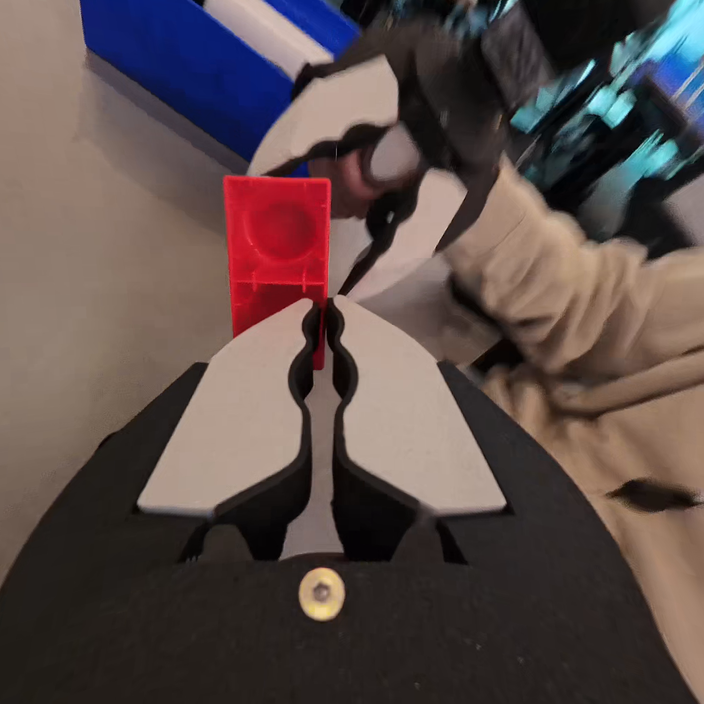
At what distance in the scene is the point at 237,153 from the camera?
1.240 feet

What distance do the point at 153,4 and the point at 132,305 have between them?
0.25m

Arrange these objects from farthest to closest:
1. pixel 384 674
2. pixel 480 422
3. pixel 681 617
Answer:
pixel 681 617
pixel 480 422
pixel 384 674

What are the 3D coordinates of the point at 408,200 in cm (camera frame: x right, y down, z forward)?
(2.7, -7.7, 18.8)

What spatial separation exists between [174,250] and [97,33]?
23.3 centimetres

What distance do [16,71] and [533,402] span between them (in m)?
0.59

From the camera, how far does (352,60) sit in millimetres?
162

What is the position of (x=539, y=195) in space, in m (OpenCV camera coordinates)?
(1.390, -1.200, 2.879)

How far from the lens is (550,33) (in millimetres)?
165

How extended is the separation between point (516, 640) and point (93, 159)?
386 millimetres

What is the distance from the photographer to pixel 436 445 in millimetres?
76

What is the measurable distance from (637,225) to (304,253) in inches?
32.85

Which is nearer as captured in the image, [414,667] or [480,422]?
[414,667]

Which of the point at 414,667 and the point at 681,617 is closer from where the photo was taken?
the point at 414,667

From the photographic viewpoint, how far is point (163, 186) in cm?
31.4

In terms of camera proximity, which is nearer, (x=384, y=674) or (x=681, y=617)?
(x=384, y=674)

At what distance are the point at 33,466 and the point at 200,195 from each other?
0.25 metres

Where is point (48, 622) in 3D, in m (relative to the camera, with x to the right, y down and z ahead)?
(-0.040, 0.035, 0.049)

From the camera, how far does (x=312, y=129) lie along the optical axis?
152 mm

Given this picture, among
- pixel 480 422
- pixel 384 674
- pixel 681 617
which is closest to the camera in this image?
pixel 384 674

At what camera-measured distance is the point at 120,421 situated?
0.23 meters

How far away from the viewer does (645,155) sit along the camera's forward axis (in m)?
3.58

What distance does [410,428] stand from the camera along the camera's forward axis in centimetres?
8.0
